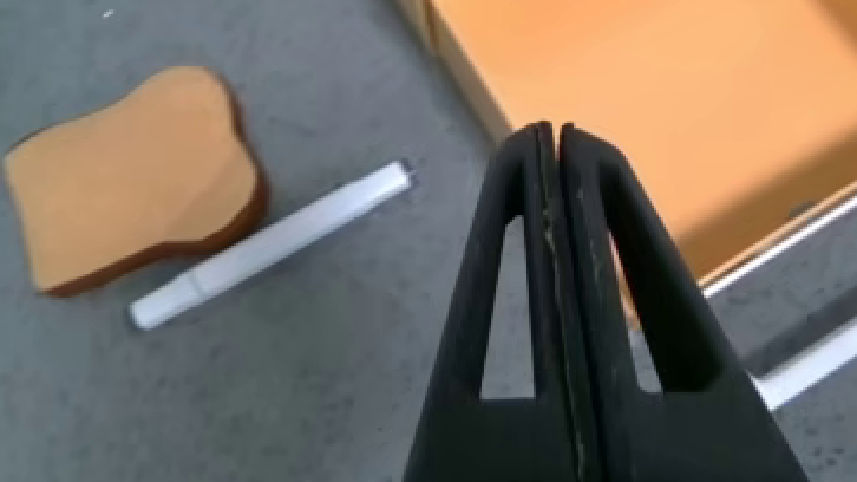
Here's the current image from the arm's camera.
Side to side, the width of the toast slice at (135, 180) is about 112 millimeters.
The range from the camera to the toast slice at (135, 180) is 363 millimeters.
